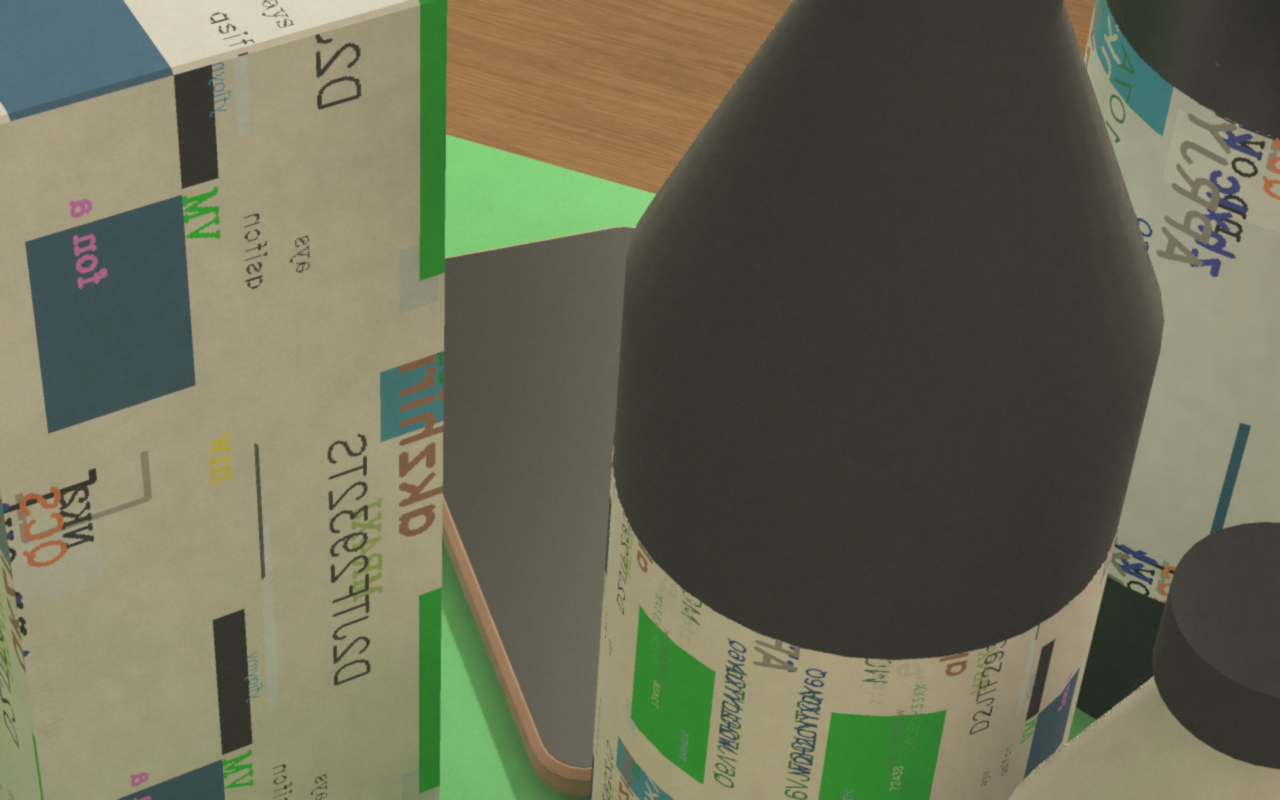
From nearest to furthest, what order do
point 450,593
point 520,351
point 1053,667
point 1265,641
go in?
1. point 1265,641
2. point 1053,667
3. point 450,593
4. point 520,351

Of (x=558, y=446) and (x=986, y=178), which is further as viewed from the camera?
(x=558, y=446)

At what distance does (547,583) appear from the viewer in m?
0.611

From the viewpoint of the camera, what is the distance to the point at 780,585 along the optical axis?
0.407 meters

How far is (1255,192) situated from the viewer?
0.503 metres

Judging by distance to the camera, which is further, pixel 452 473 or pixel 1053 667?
pixel 452 473

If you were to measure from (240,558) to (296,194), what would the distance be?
0.076m

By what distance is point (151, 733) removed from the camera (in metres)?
0.508

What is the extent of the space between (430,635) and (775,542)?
143 mm

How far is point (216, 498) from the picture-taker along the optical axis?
47.8 cm

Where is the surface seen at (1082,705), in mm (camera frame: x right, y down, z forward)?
(91, 63, 604)

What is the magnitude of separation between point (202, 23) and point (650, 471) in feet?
0.301

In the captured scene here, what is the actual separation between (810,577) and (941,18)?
8.3 centimetres

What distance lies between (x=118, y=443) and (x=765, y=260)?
4.92 inches

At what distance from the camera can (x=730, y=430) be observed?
39.3cm

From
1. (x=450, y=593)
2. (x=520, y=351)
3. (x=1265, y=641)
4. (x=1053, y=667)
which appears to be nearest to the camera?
(x=1265, y=641)

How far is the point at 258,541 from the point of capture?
490 millimetres

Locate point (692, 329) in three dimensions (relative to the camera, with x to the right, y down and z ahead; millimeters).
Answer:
(7, -9, 395)

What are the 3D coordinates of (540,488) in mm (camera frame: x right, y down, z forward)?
(-21, 19, 631)

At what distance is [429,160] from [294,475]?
63 mm

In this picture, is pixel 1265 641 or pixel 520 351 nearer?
pixel 1265 641

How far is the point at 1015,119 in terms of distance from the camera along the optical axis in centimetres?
37.3

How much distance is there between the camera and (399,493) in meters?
0.501
